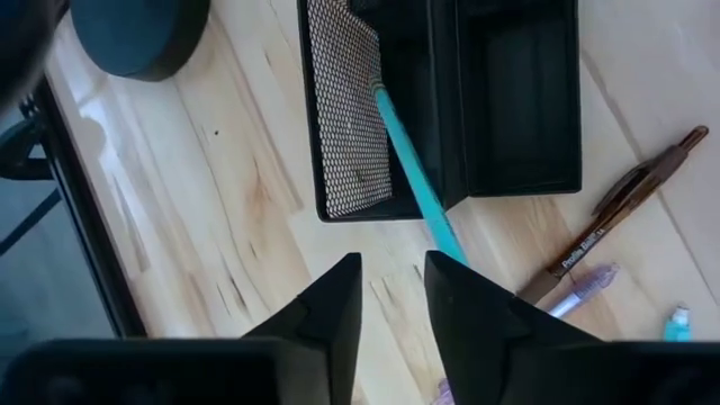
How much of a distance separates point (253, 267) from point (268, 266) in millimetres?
16

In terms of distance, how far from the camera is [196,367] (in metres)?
0.034

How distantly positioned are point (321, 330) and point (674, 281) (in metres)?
0.202

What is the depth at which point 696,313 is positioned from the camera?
0.178 meters

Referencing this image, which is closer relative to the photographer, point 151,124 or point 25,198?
point 151,124

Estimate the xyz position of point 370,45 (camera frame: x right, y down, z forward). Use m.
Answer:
(0.005, -0.094, 0.212)

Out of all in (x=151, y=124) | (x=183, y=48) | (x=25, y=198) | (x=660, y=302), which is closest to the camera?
(x=660, y=302)

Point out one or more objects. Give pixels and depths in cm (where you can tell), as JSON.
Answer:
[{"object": "purple pen", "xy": [579, 295], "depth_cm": 19.9}, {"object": "teal pen", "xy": [415, 181]}, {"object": "brown pen", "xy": [624, 203], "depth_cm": 18.4}]

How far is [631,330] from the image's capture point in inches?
7.52

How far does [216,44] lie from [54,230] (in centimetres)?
244.4

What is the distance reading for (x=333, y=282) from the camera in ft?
0.271

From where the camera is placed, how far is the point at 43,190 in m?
2.082

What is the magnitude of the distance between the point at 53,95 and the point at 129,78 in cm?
16.0

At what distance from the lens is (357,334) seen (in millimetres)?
90

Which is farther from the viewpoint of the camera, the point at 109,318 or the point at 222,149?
the point at 109,318

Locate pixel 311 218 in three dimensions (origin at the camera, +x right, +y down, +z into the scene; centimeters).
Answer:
(-3.9, 0.9, 27.1)

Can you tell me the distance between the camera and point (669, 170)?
17.5cm

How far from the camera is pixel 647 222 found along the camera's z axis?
0.182m
